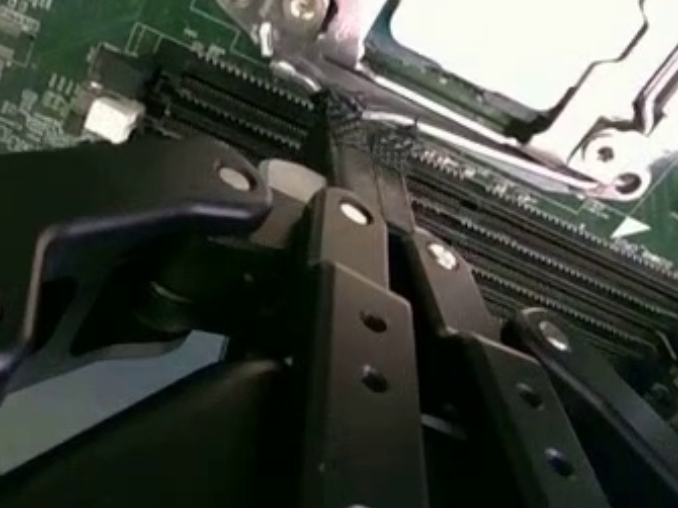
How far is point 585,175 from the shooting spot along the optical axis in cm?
17.6

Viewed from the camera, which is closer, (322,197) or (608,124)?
(322,197)

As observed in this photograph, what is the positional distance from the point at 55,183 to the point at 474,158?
10.5 centimetres

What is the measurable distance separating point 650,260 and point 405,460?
0.449ft

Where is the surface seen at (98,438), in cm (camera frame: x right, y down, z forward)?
(-2.1, 1.6, 7.0)

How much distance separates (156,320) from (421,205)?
3.48 inches

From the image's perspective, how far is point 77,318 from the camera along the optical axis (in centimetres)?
9.5

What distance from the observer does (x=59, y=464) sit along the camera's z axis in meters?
0.066

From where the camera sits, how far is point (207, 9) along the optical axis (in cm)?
15.7

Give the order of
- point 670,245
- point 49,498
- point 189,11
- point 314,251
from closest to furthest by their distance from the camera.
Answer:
point 49,498
point 314,251
point 189,11
point 670,245

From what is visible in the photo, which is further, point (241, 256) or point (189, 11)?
point (189, 11)

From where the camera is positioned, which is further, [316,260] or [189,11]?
[189,11]

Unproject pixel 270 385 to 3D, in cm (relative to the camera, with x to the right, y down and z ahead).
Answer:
(-0.7, 1.4, 8.7)

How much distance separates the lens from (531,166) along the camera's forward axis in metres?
0.173

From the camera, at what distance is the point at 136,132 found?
0.160 m

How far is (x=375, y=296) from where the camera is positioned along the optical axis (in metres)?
0.099

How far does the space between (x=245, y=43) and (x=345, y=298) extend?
3.30 inches

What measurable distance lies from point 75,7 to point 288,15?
0.143 ft

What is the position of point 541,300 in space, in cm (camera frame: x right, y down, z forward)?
(4.8, 1.1, 19.6)

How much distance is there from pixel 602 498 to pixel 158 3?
0.120m

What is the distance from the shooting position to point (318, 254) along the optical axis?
4.10 inches

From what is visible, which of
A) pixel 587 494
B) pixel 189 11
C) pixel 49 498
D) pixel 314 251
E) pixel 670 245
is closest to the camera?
pixel 49 498

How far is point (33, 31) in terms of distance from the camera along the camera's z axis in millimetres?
158
